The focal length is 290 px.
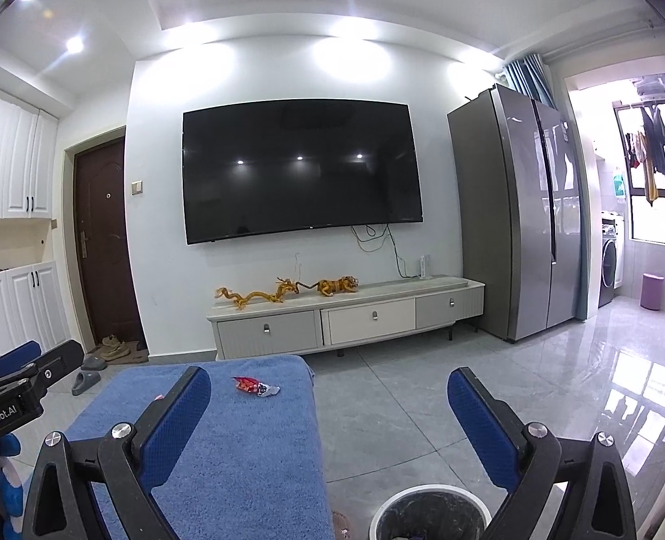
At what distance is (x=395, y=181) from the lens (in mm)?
1855

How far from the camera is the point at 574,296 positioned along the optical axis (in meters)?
1.722

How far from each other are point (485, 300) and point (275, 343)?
4.921ft

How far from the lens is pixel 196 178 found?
156.5cm

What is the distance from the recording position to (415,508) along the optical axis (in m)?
0.453

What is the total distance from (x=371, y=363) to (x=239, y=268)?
3.330ft

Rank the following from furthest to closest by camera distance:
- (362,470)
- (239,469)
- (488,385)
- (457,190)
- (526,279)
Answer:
(457,190), (526,279), (488,385), (362,470), (239,469)

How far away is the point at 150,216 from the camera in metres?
1.590

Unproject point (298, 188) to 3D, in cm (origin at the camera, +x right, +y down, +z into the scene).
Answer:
(-20.8, -51.1, 172.3)

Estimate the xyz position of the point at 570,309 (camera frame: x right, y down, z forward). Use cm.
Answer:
(195.7, 28.6, 172.3)

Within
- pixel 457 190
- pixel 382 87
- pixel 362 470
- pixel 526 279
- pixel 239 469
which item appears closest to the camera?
pixel 239 469

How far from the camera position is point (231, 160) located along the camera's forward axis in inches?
63.16

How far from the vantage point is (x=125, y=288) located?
211.5 centimetres

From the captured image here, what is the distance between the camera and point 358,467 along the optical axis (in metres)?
0.833

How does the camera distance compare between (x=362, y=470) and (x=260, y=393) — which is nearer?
(x=260, y=393)

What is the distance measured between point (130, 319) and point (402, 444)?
2489 millimetres

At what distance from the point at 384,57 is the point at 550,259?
1.994 metres

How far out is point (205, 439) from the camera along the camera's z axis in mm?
415

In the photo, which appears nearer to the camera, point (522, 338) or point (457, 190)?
point (522, 338)

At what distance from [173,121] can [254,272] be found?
1233mm

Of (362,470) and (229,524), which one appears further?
(362,470)

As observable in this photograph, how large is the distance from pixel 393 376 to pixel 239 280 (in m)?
1.107

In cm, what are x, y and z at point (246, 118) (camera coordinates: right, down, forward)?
(-54.2, -98.4, 159.3)
